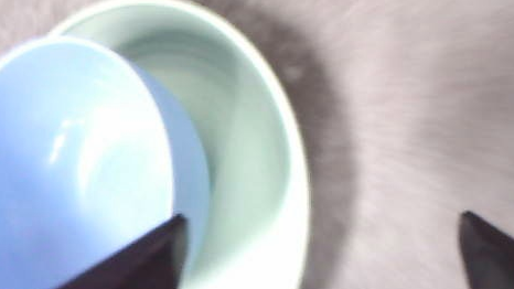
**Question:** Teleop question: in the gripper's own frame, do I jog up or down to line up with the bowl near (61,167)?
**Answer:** down

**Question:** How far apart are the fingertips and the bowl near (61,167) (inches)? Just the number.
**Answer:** 7.3

